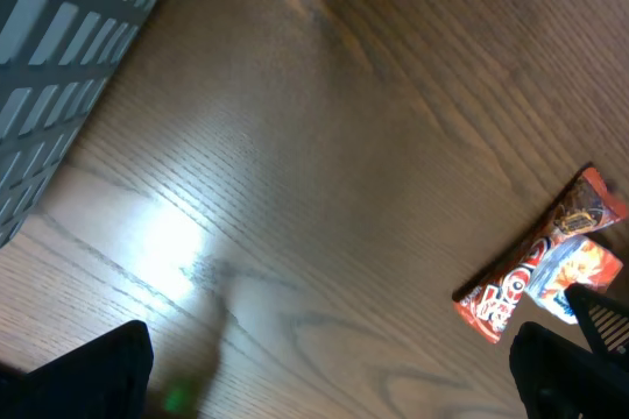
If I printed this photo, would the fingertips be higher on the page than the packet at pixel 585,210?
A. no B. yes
A
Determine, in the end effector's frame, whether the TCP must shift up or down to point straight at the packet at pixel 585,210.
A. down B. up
A
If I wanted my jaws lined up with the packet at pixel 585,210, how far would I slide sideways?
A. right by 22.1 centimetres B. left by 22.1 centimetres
A
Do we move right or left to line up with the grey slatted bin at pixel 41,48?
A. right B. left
B
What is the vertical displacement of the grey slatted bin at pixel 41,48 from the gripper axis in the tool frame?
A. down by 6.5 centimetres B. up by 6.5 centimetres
B
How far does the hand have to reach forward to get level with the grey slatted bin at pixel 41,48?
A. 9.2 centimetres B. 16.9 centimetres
A
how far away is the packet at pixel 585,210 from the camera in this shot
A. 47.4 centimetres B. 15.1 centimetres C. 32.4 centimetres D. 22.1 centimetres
C
